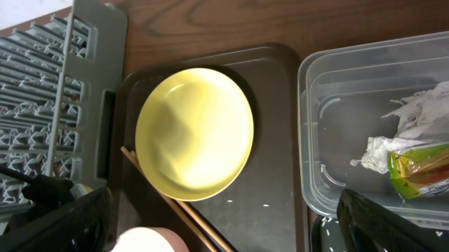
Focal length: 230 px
Is the gripper pointing at the yellow plate at 195,127 tightly enough, meaning within 1.9 inches? Return a boolean. Answer: false
how much further forward from the fingertips to the yellow plate at 195,127
Round it. Answer: roughly 9 inches
